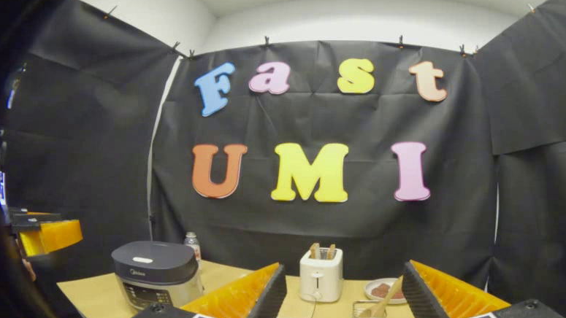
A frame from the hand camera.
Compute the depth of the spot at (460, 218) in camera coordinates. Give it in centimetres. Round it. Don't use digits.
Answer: seventy-nine centimetres
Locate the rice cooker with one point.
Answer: (155, 273)
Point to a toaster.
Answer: (320, 275)
